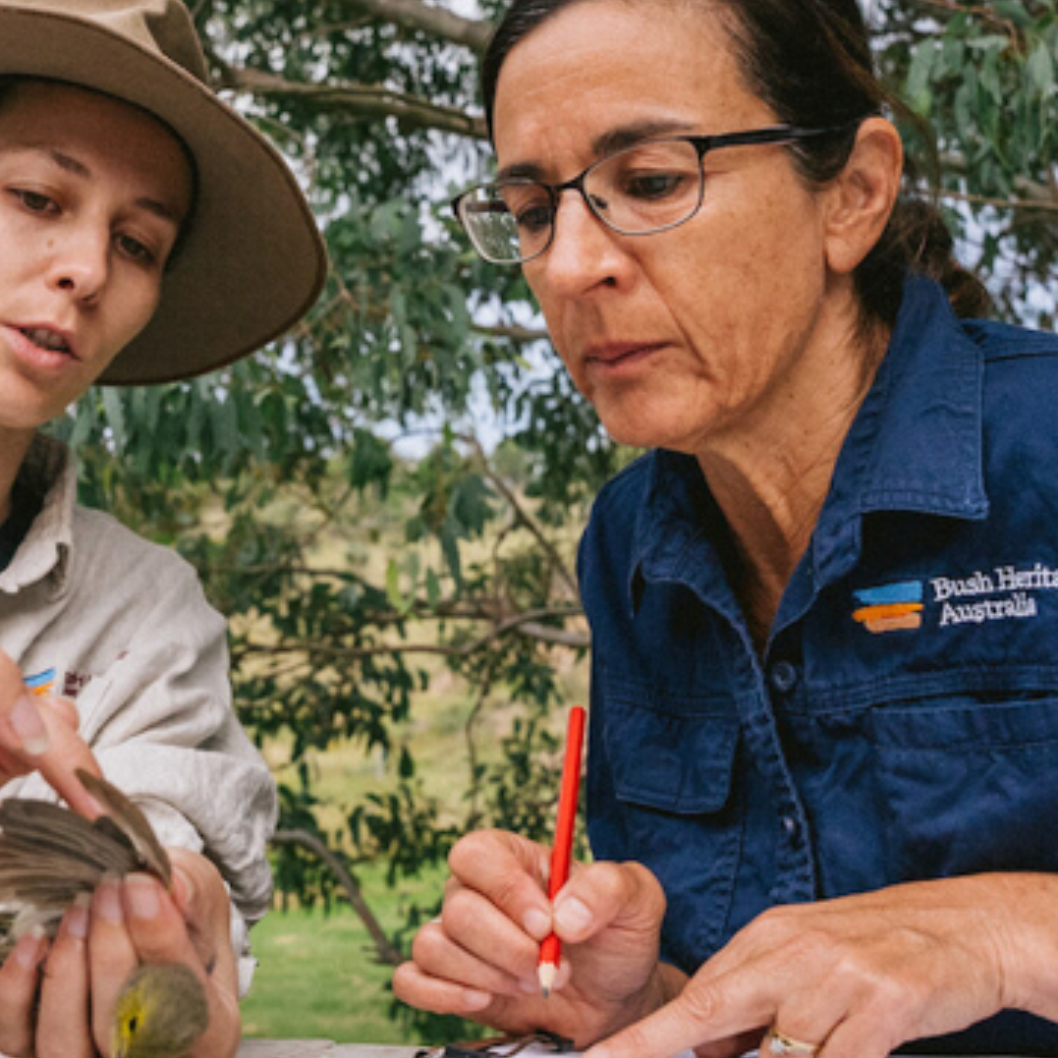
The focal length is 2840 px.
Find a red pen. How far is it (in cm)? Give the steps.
Pixel: (564, 844)
Opposite edges: (546, 994), (579, 711)
Size in the image = √((579 - 546)² + (994 - 711)²) = 285 px
True size ≈ 12.6 cm
Depth = focal length · true size / size in the image = 2840 · 12.6 / 285 = 125.6 cm
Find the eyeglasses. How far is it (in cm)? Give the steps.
Pixel: (605, 193)
Opposite edges: (467, 231), (850, 125)
Size in the image = √((850 - 467)² + (231 - 125)²) = 397 px
True size ≈ 20.1 cm
Depth = focal length · true size / size in the image = 2840 · 20.1 / 397 = 143.8 cm
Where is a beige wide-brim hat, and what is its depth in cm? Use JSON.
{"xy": [63, 45], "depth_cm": 146.8}
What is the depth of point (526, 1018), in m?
1.33
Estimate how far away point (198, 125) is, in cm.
152.2
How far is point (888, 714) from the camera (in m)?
1.42
